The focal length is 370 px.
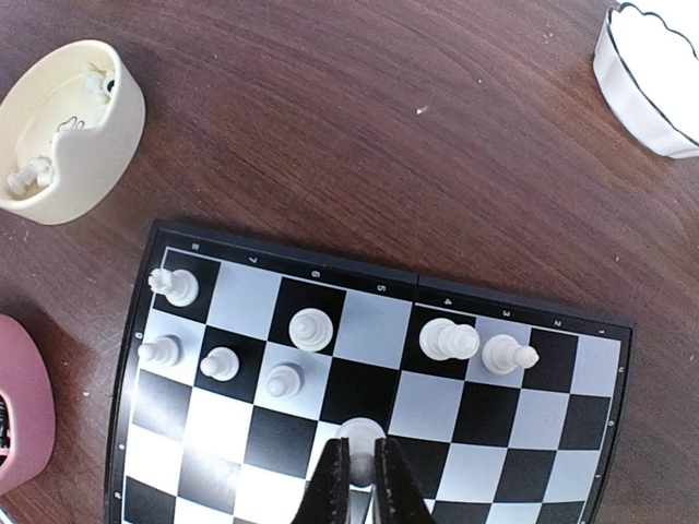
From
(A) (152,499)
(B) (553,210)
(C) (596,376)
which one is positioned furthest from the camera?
(B) (553,210)

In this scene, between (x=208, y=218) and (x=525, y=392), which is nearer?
(x=525, y=392)

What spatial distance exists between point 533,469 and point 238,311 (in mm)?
172

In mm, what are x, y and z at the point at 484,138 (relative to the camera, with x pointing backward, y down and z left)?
(-212, -75, -80)

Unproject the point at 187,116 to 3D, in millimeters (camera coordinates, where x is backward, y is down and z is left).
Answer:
(-209, -91, 107)

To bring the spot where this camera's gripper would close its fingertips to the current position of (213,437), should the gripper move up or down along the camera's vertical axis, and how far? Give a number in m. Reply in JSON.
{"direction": "down", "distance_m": 0.032}

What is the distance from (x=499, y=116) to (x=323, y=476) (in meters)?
0.225

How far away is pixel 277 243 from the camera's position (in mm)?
178

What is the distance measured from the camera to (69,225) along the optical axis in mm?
192

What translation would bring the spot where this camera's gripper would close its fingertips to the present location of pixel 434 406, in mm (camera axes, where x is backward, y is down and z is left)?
(-72, 15, -36)

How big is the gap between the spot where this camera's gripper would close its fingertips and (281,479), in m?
0.088

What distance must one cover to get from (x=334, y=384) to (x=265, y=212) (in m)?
0.098

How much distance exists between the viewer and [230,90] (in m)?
0.213

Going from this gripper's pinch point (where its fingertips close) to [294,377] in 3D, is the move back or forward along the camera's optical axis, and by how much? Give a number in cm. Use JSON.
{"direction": "forward", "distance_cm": 6.8}

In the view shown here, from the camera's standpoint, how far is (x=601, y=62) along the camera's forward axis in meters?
0.211

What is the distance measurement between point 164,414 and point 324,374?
8.5 centimetres

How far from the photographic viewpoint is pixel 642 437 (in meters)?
0.176

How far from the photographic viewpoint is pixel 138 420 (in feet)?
0.512

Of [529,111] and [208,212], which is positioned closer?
[208,212]

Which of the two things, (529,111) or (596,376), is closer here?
(596,376)

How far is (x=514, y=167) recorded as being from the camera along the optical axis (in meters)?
0.209

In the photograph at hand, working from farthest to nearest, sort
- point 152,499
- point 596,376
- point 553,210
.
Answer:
point 553,210, point 596,376, point 152,499

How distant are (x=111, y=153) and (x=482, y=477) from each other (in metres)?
0.272

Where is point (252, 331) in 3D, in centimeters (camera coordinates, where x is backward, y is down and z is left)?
(-16.8, 3.4, 4.8)

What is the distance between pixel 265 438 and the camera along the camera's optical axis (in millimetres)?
158

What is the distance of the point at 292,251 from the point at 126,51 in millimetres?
222

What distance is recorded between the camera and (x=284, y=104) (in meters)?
0.212
